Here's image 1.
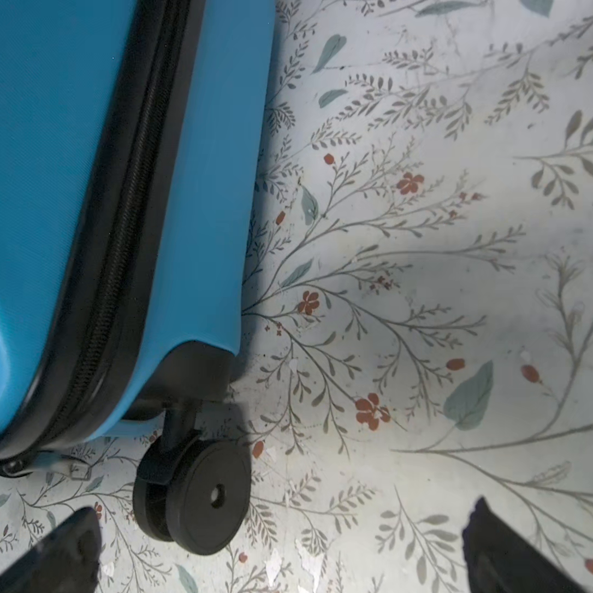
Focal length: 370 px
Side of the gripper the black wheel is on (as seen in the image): left
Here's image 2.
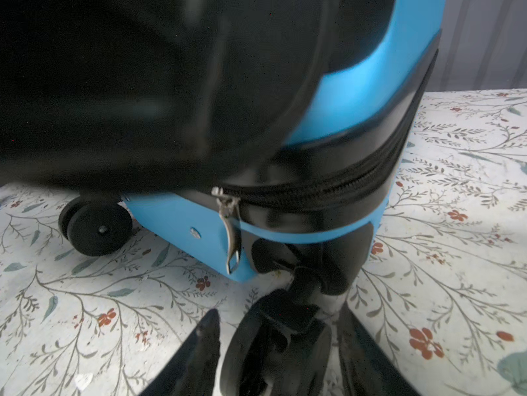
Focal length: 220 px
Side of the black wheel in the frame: left.
